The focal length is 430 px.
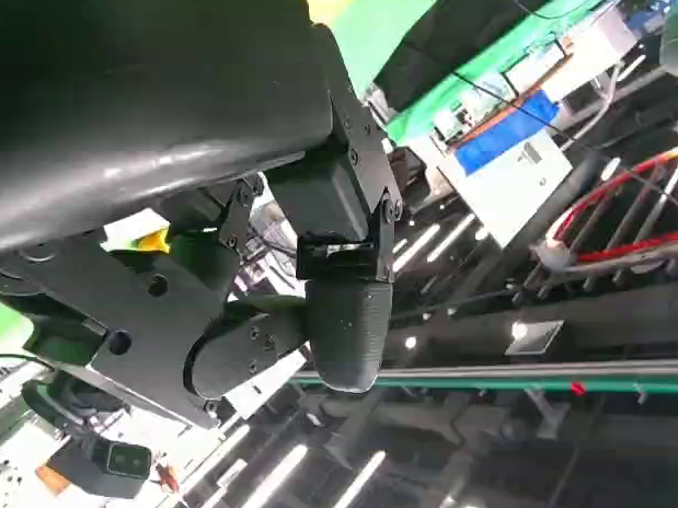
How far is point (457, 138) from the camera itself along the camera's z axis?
3.627 ft

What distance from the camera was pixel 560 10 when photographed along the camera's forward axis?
717 millimetres

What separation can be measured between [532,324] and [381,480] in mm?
1941

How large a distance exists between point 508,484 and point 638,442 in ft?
2.90

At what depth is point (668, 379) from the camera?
8.177 feet

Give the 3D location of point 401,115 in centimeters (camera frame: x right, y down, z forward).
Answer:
(14.8, -33.2, 103.0)

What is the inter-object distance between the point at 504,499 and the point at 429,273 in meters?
3.40

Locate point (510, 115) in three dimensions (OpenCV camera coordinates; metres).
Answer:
(0.399, -0.323, 0.998)

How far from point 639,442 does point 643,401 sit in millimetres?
295

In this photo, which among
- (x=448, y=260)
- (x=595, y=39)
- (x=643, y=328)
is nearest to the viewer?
(x=595, y=39)

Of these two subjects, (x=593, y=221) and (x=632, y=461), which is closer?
(x=632, y=461)

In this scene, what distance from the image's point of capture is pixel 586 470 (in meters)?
2.71

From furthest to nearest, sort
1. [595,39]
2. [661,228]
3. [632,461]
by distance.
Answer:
1. [661,228]
2. [632,461]
3. [595,39]

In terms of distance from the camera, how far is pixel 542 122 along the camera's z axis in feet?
3.20

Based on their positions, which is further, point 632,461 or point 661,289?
point 661,289

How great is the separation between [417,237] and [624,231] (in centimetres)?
314.1

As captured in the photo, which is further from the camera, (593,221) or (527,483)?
(593,221)

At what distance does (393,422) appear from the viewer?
4233 mm

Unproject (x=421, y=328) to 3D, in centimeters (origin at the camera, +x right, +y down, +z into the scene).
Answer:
(94.2, 86.5, 495.6)

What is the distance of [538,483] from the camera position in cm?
286.0

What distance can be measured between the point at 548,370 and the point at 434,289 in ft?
8.03

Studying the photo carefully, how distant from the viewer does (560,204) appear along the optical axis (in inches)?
200.41

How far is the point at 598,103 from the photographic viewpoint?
5200 millimetres
